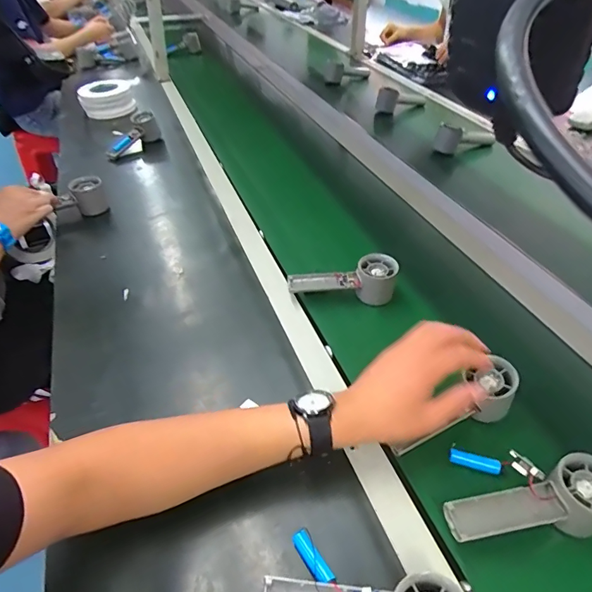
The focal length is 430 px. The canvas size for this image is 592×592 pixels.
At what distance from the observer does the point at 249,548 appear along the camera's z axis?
0.402 meters

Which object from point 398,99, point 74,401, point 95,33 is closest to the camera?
point 74,401

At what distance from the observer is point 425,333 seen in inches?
17.48

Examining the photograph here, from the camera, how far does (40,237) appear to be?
3.724 feet

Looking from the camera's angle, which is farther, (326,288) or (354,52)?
(354,52)

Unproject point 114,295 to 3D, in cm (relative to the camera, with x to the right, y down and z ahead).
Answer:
(-27.9, 0.0, 67.1)

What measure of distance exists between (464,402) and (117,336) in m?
0.462

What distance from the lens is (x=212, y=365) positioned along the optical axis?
2.069ft

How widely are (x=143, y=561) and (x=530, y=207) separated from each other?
1.058 metres

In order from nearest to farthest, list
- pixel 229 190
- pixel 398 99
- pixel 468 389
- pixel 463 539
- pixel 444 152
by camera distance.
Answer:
pixel 463 539 < pixel 468 389 < pixel 229 190 < pixel 444 152 < pixel 398 99

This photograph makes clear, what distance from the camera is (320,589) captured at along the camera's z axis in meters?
0.352

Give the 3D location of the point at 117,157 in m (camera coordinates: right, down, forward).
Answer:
(-0.408, -0.317, 0.994)

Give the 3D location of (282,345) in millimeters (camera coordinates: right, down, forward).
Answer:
(-20, 73, 638)

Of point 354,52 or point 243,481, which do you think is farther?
point 354,52

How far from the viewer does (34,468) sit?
0.332m

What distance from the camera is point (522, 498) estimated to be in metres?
0.406

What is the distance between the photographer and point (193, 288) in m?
0.678

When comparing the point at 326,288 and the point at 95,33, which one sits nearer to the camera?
the point at 326,288

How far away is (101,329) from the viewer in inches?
25.09

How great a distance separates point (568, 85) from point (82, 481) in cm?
40.6

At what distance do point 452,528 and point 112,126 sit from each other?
1.205 m

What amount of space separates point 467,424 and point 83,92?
3.966 ft

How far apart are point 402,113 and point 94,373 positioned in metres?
1.053
